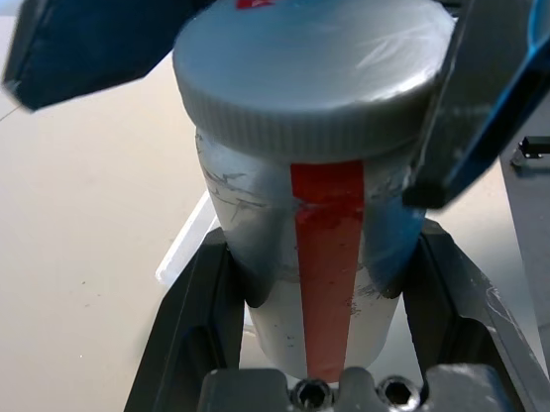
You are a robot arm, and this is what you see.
Camera distance of the spot at column 169, row 169 in centimeters? Answer in a sentence.
=> The image puts the spot at column 169, row 169 at a depth of 38.5 centimeters.
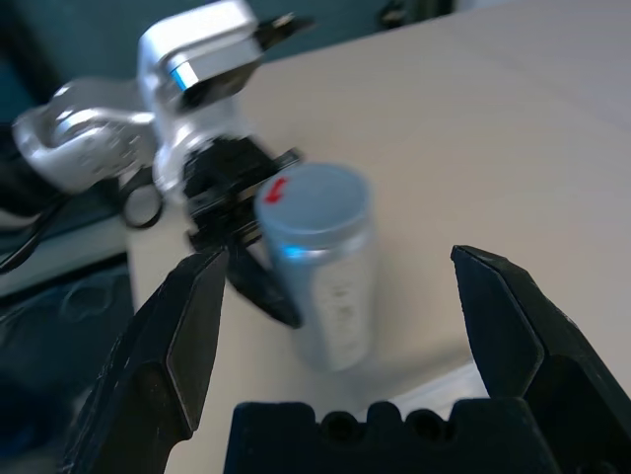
Camera distance of the spot at column 229, row 148 in centimeters? Answer in a sentence.
=> The image puts the spot at column 229, row 148 at a depth of 21.9 centimeters.
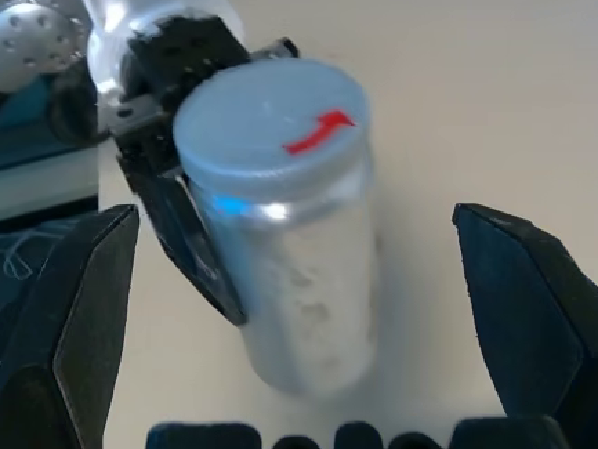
Camera distance of the spot at column 386, row 419 in centimeters? Answer in a sentence.
=> The image puts the spot at column 386, row 419 at a depth of 28.2 centimeters.
